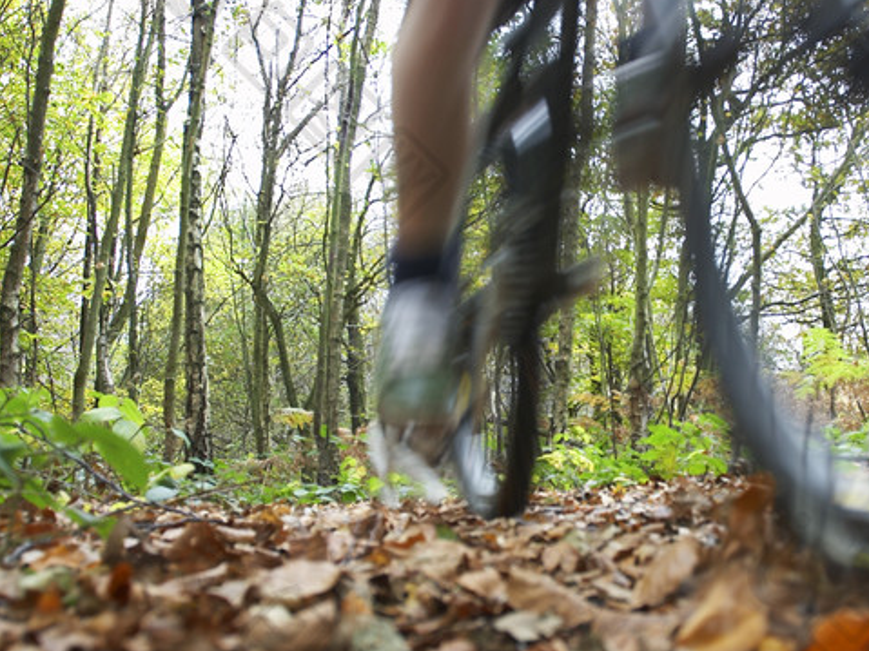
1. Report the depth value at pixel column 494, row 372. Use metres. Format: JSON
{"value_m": 1.81}
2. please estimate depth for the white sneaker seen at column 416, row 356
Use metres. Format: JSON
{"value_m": 1.64}
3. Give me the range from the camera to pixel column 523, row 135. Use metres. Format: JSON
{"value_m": 1.78}
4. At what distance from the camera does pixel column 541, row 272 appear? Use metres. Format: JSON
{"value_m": 1.69}
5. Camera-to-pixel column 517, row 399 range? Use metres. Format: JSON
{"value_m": 1.79}
